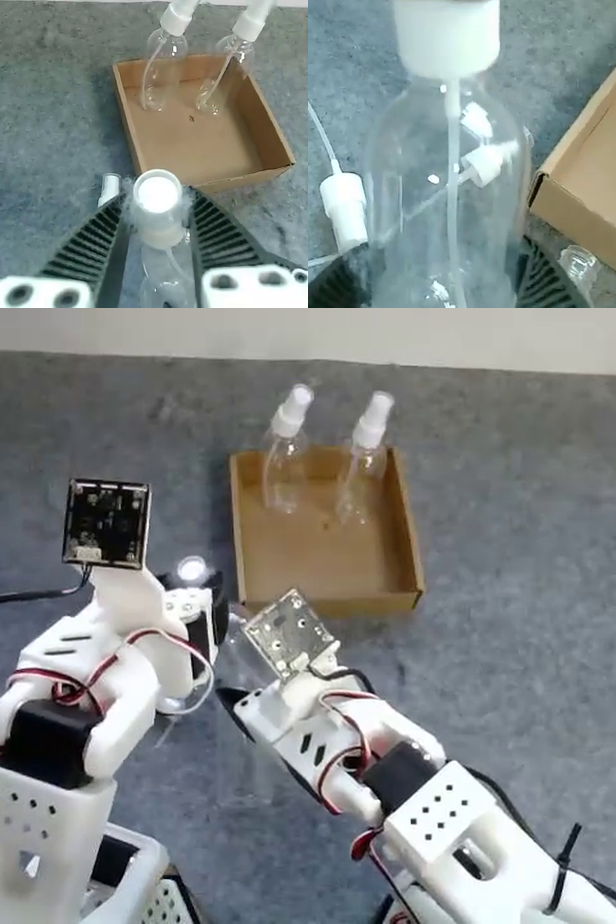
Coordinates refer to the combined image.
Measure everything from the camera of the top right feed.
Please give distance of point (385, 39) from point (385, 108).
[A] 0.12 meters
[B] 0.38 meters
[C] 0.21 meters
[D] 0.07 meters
D
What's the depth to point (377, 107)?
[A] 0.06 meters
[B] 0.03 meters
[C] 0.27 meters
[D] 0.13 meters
C
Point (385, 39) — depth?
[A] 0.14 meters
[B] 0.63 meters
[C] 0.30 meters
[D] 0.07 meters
C
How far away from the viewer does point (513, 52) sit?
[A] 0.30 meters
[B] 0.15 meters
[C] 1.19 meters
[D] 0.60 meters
A
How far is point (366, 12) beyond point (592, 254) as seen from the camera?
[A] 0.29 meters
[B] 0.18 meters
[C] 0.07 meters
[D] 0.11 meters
D
